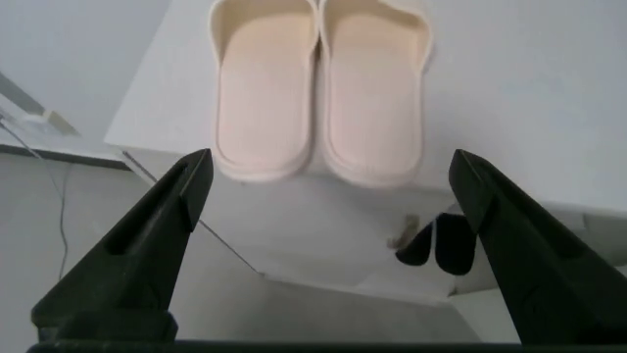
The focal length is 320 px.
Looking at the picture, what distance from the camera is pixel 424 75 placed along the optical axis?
0.999 ft

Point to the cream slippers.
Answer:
(266,98)
